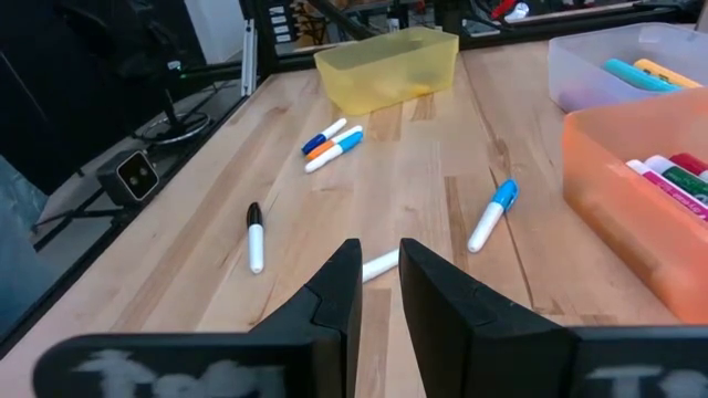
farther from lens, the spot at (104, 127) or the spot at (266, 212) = the spot at (104, 127)
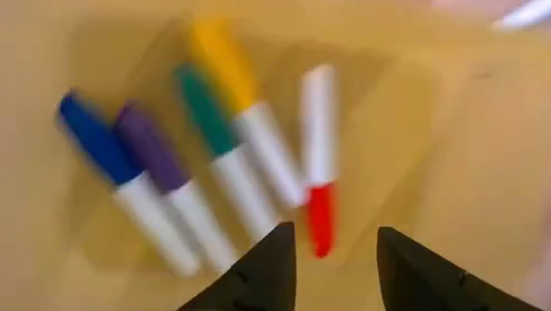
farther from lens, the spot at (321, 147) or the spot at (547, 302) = the spot at (547, 302)
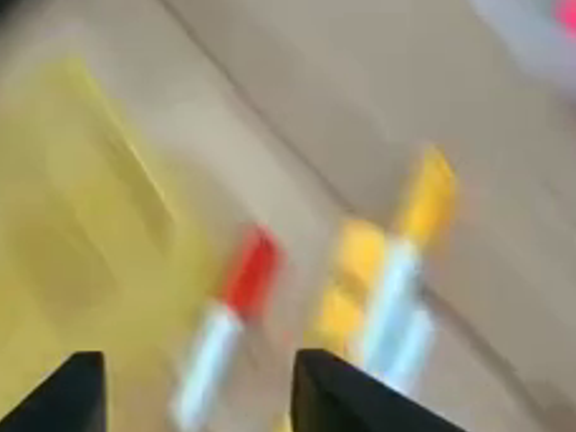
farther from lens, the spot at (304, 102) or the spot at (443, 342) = the spot at (304, 102)
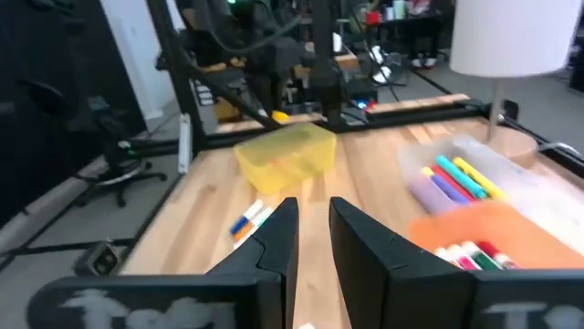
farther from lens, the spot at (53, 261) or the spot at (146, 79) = the spot at (146, 79)
